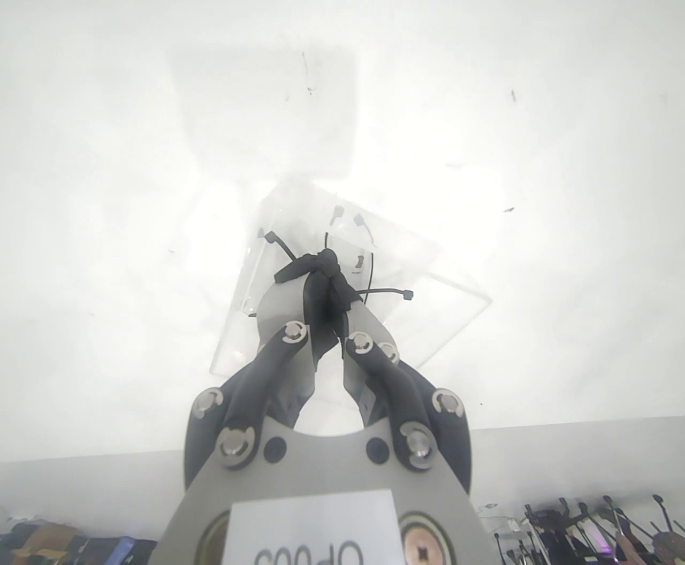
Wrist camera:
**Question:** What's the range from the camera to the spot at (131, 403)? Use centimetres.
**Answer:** It's 20.6 centimetres away.

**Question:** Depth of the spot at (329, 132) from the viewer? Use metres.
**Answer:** The spot at (329, 132) sits about 0.097 metres away.

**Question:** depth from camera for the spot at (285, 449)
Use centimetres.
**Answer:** 6.1 centimetres or so.

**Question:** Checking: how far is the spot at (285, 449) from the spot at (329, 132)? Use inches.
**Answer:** About 4.3 inches.

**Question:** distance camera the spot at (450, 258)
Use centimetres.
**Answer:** It's roughly 13.1 centimetres from the lens.

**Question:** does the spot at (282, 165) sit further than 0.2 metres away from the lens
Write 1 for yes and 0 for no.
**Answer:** 0

